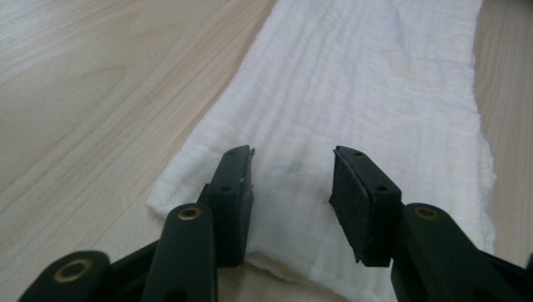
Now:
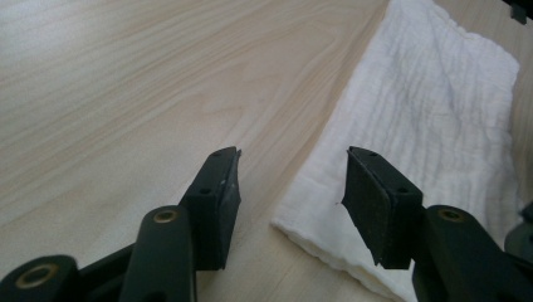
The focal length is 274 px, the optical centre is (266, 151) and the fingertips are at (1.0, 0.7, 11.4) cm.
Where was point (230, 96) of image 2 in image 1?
[110, 53]
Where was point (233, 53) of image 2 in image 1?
[118, 3]
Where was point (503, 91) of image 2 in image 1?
[465, 19]
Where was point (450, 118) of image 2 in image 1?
[398, 55]
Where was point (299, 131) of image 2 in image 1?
[202, 87]
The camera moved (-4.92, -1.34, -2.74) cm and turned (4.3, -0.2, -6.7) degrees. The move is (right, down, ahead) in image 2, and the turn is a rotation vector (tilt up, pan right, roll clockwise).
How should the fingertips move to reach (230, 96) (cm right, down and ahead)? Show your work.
Same point in image 1: (110, 53)
Lens distortion: small
Corrected for the turn = (110, 53) rotated by (-4.3, 0.2, 6.7) degrees = (126, 59)
Shift in x = 126 - 230 = -104 px
Pixels from centre = 126 - 266 = -140 px
Depth = (focal length · move right - pixels from centre · move ahead) / shift = (274 · (-4.92) - (-140) · (-2.74)) / (-104) = (-1348.08 - 383.6) / (-104) = -1731.68 / (-104) = 16.7 cm
Right of the camera = (x - centre x) · depth / focal length = (230 - 266) · 16.7 / 274 = -2.2 cm
Down from the camera = (y - centre y) · depth / focal length = (96 - 151) · 16.7 / 274 = -3.4 cm
From the fingertips = (right, down, depth) - fingertips = (-2.2, -3.4, 16.7) - (1.0, 0.7, 11.4) = (-3.2, -4.1, 5.3) cm
Between the fingers? no
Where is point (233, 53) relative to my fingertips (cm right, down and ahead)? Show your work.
Same point in image 1: (118, 3)
Lens distortion: small
Corrected for the turn = (118, 3) rotated by (-4.3, 0.2, 6.7) degrees = (141, 13)
Shift in x = 141 - 233 = -92 px
Pixels from centre = 141 - 266 = -125 px
Depth = (focal length · move right - pixels from centre · move ahead) / shift = (274 · (-4.92) - (-125) · (-2.74)) / (-92) = (-1348.08 - 342.5) / (-92) = -1690.58 / (-92) = 18.4 cm
Right of the camera = (x - centre x) · depth / focal length = (233 - 266) · 18.4 / 274 = -2.2 cm
Down from the camera = (y - centre y) · depth / focal length = (53 - 151) · 18.4 / 274 = -6.6 cm
From the fingertips = (right, down, depth) - fingertips = (-2.2, -6.6, 18.4) - (1.0, 0.7, 11.4) = (-3.2, -7.3, 7.0) cm
Between the fingers? no
